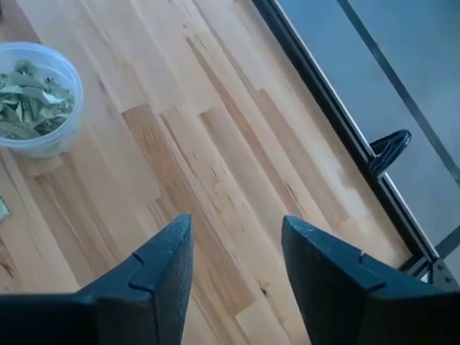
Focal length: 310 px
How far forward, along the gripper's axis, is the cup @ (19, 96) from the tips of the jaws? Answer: The cup @ (19, 96) is 0.213 m ahead.
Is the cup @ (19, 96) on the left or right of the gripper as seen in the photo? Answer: I'd say left.
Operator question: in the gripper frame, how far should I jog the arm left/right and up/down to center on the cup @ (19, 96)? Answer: It's 0.200 m left and 0.020 m up.
